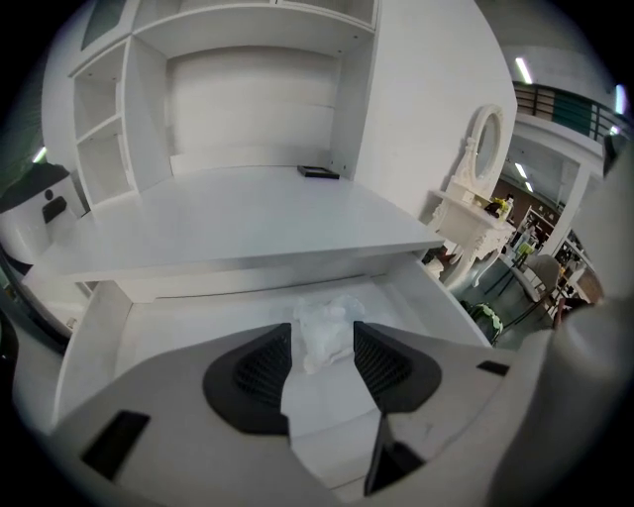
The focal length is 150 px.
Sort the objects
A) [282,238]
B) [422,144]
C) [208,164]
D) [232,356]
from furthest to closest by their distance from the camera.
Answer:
[422,144] → [208,164] → [282,238] → [232,356]

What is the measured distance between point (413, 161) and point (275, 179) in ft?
2.665

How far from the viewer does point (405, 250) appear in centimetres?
18.5

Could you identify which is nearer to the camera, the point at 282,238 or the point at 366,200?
the point at 282,238

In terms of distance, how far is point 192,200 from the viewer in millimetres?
221

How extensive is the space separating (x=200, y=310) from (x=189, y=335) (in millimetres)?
39

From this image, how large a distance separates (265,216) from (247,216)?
1.00 inches

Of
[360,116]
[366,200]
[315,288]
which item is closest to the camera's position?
[315,288]

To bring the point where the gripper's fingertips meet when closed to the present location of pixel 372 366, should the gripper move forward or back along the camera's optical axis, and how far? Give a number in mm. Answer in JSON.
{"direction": "back", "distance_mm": 41}

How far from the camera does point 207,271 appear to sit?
0.115 m

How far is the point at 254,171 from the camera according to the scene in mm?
434

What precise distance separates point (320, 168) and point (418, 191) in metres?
0.724

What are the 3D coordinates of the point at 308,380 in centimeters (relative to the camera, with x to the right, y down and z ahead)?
(-1.2, 14.6, 13.9)

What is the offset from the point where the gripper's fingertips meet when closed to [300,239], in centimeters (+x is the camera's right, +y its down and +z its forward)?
(-2.7, -6.7, 4.5)

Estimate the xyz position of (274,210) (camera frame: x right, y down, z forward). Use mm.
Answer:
(-64, -61, 207)

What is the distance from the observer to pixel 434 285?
198 millimetres

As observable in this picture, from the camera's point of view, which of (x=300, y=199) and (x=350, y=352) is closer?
(x=350, y=352)

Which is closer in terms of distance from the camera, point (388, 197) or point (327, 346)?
point (327, 346)

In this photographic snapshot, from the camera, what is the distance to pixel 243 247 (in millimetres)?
133

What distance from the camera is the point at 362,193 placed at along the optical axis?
1.146ft

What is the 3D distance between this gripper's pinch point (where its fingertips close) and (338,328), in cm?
8.5

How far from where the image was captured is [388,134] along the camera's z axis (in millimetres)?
580

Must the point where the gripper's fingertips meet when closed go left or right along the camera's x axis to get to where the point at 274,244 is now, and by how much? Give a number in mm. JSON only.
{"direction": "left", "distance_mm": 51}

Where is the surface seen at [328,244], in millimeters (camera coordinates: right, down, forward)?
(10, -8, 153)

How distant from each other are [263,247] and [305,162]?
0.591m

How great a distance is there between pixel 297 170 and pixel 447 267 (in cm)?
199.9

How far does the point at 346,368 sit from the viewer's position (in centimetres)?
15.3
